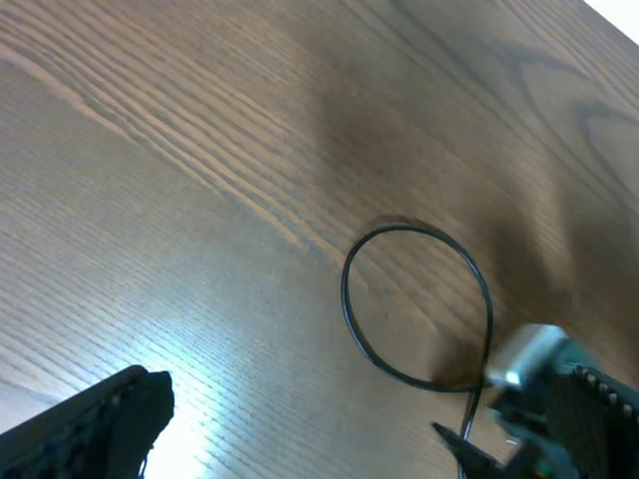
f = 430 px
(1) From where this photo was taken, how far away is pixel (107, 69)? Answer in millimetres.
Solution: 350 millimetres
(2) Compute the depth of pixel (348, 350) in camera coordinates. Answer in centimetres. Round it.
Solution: 36 centimetres
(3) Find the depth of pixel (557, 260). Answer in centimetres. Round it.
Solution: 38 centimetres
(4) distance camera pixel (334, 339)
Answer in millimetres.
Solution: 356 millimetres
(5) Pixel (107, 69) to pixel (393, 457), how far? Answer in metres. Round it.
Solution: 0.39 metres
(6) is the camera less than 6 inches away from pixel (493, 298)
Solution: nope
